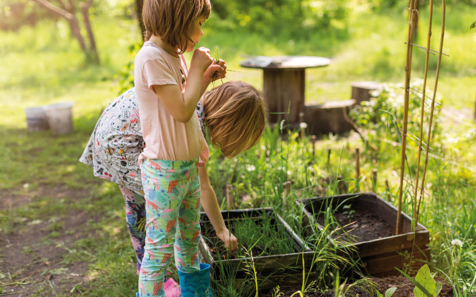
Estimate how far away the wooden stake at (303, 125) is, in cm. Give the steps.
Edge pixels: (302, 111), (303, 137)
Real size ≈ 23.3 cm
Size in the image = √((303 − 302)² + (137 − 111)²) = 26 px
Focal length ≈ 390 px
Distance from the camera = focal length × real size ÷ size in the image = 390 × 23.3 ÷ 26 = 349.5 cm
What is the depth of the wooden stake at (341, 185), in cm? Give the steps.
Edge pixels: (339, 175), (343, 193)
Real size ≈ 13.5 cm
Size in the image = √((343 − 339)² + (193 − 175)²) = 18 px
Distance from the camera = focal length × real size ÷ size in the image = 390 × 13.5 ÷ 18 = 292.5 cm
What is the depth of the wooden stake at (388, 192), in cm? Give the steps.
Edge pixels: (385, 179), (390, 202)
Real size ≈ 15.5 cm
Size in the image = √((390 − 385)² + (202 − 179)²) = 24 px
Distance from the camera = focal length × real size ÷ size in the image = 390 × 15.5 ÷ 24 = 251.9 cm
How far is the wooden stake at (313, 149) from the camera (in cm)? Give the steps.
Edge pixels: (314, 135), (313, 159)
Real size ≈ 20.0 cm
Size in the image = √((314 − 313)² + (159 − 135)²) = 24 px
Distance from the camera = focal length × real size ÷ size in the image = 390 × 20.0 ÷ 24 = 325.0 cm
